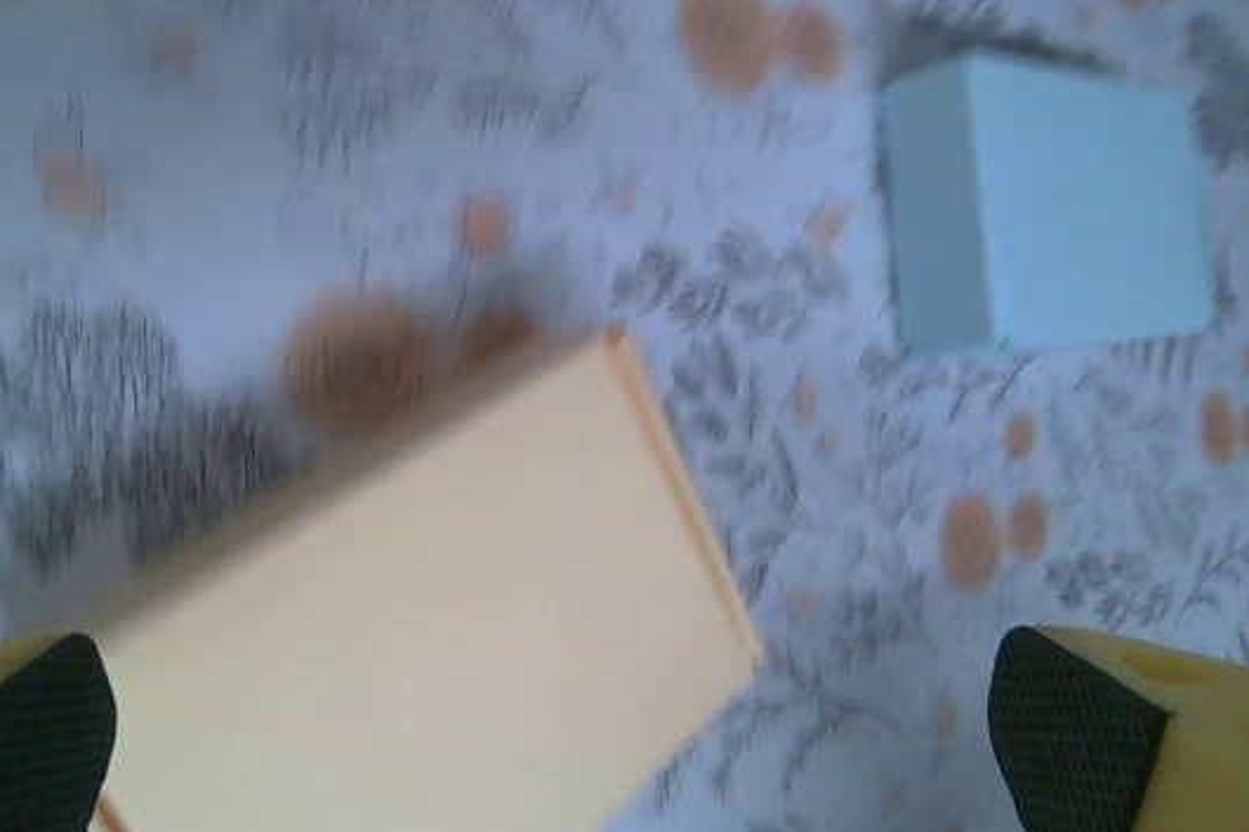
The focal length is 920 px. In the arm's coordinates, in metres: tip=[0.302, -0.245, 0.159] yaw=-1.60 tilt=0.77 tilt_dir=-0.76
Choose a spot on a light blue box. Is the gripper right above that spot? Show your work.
Light blue box: at (1049, 229)
Going straight down, the gripper lands at: (263, 557)
Gap right in the picture: about 0.278 m
Gap up in the picture: about 0.092 m
Picture right, in the arm's axes = (cos(yaw), sin(yaw)) = (cos(-1.60), sin(-1.60)) = (-0.029, -1.000)
Picture up, in the arm's axes = (-sin(yaw), cos(yaw)) = (1.000, -0.029)
Move = gap right * picture right + gap up * picture up = 0.278 * (-0.029, -1.000) + 0.092 * (1.000, -0.029) = (0.084, -0.281) m
Goal = tip + move = (0.302, -0.245) + (0.084, -0.281) = (0.386, -0.526) m
Distance to move = sqrt(0.084^2 + (-0.281)^2) = 0.293 m
Lined up (within 0.02 m)? 0.293 >= 0.02, so no
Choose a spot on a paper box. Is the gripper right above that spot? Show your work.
Paper box: at (411, 679)
Going straight down, the gripper lands at: (263, 557)
Gap right in the picture: about 0.031 m
Gap up in the picture: about -0.028 m
Picture right, in the arm's axes = (cos(yaw), sin(yaw)) = (cos(-1.60), sin(-1.60)) = (-0.029, -1.000)
Picture up, in the arm's axes = (-sin(yaw), cos(yaw)) = (1.000, -0.029)
Move = gap right * picture right + gap up * picture up = 0.031 * (-0.029, -1.000) + (-0.028) * (1.000, -0.029) = (-0.029, -0.030) m
Goal = tip + move = (0.302, -0.245) + (-0.029, -0.030) = (0.273, -0.275) m
Distance to move = sqrt((-0.029)^2 + (-0.030)^2) = 0.042 m
Lined up (within 0.02 m)? 0.042 >= 0.02, so no
